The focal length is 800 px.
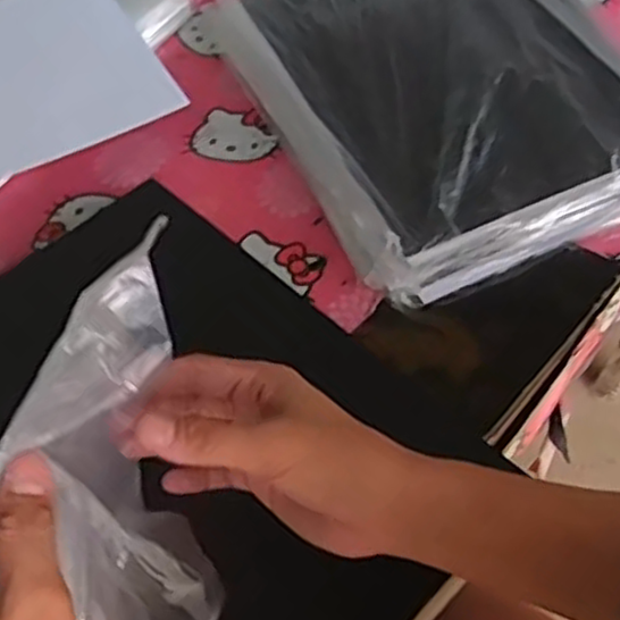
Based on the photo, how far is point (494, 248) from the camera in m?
0.591

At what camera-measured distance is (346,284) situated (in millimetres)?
618

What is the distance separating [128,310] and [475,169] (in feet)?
1.133

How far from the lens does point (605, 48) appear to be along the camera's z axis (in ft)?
2.281

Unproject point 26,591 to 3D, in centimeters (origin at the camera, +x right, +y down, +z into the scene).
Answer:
(-10.0, 9.9, 30.0)

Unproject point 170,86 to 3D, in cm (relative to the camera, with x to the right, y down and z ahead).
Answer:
(-12.7, -20.5, 73.1)

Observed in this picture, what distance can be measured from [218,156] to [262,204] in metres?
0.077

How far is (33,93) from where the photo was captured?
74.2 cm

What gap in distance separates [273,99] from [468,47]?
0.181 meters

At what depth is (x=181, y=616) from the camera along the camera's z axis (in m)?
0.417

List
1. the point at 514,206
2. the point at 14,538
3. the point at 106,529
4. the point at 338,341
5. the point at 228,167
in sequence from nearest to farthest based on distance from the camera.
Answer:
the point at 14,538 → the point at 106,529 → the point at 338,341 → the point at 514,206 → the point at 228,167

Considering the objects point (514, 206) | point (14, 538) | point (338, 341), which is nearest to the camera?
point (14, 538)

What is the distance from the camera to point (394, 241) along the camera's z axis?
1.901 ft

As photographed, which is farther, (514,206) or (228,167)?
(228,167)

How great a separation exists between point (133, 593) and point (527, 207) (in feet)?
1.276

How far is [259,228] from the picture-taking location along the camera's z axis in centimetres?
66.2

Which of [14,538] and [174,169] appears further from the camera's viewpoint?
[174,169]

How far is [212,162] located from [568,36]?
0.345 metres

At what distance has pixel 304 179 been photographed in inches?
26.91

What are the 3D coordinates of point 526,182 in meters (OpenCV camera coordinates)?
(0.172, -0.102, 0.618)

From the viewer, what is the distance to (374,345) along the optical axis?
0.589 m

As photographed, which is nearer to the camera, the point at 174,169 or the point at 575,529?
the point at 575,529

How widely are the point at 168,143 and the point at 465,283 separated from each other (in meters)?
0.307
